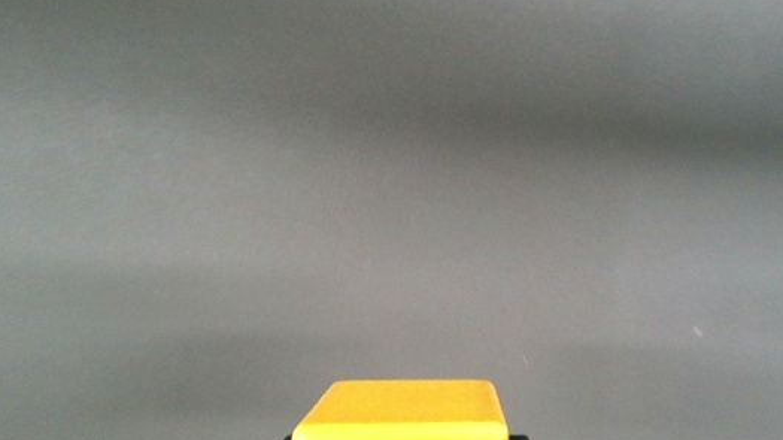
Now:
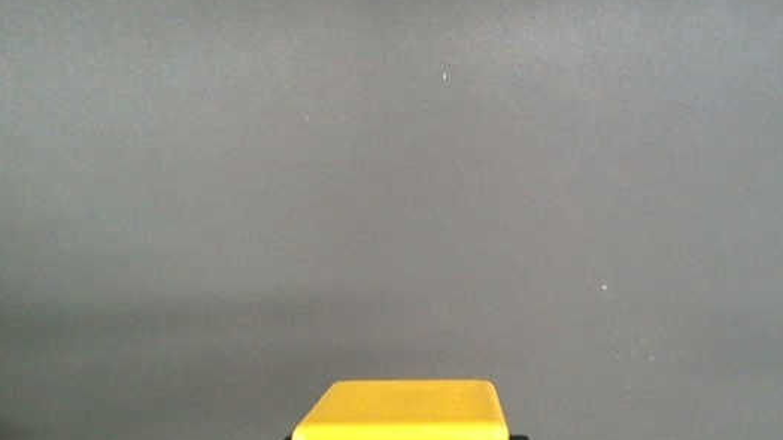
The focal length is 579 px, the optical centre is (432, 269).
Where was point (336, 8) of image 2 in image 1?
[584, 239]
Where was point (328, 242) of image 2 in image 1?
out of view
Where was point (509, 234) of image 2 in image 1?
out of view
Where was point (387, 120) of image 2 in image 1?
[620, 370]
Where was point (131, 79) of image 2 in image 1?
[319, 292]
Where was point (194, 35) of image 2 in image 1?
[408, 250]
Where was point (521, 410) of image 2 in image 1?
out of view
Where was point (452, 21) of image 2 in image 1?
[714, 269]
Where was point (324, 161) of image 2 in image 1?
[538, 410]
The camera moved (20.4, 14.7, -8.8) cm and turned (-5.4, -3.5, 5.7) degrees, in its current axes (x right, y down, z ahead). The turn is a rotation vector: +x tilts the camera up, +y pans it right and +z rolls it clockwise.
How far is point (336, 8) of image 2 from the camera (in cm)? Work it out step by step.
Match in image 1: (584, 239)
Lens distortion: small
Corrected for the turn = (584, 239) rotated by (5.4, 3.5, -5.7) degrees = (618, 166)
Parallax in x = 618 - 336 = 282 px
Pixels from centre = 618 - 432 = 186 px
Depth = (focal length * move right - pixels from centre * move ahead) / parallax = (579 * 20.4 - 186 * (-8.8)) / 282 = (11811.6 - (-1636.8)) / 282 = 13448.4 / 282 = 47.7 cm
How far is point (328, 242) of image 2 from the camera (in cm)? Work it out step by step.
Match in image 1: out of view, so can't triangulate
Estimated depth: about 52.2 cm
